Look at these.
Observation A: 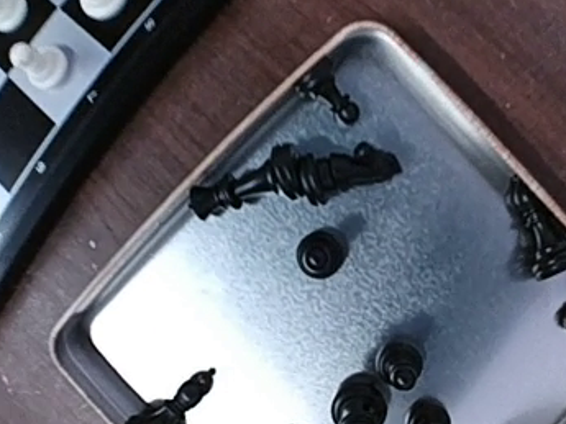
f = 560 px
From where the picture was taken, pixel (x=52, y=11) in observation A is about 7.5 in away.
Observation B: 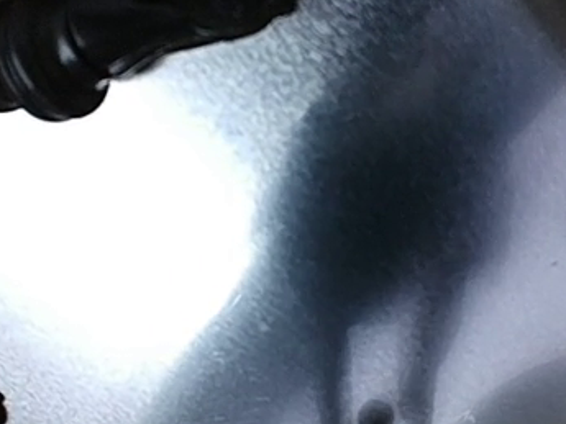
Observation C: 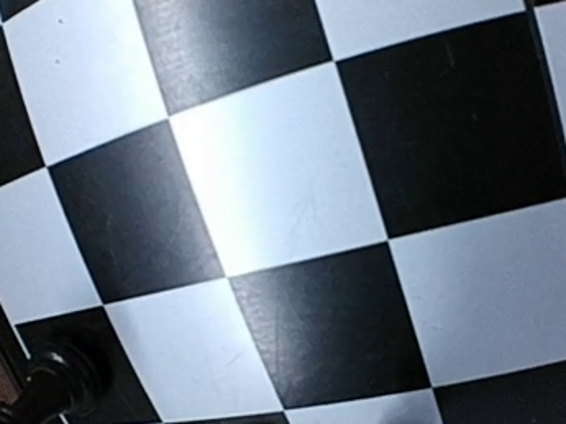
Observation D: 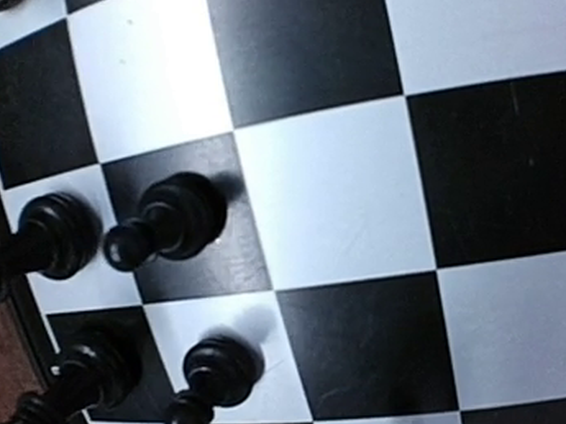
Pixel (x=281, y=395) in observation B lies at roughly 3.7 in from the camera.
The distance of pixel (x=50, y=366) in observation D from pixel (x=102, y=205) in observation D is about 2.0 in.
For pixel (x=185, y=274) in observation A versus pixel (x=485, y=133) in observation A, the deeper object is pixel (x=185, y=274) in observation A.
